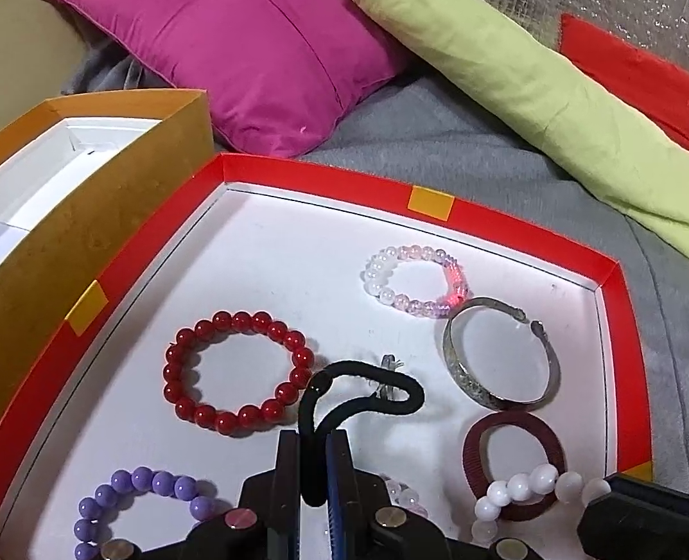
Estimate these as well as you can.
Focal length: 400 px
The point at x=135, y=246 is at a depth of 0.184m.
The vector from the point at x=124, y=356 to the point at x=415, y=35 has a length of 0.375m.
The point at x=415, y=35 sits 0.336m from the camera.
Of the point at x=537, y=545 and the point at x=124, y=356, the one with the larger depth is the point at x=124, y=356.
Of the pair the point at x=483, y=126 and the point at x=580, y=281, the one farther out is the point at x=483, y=126.
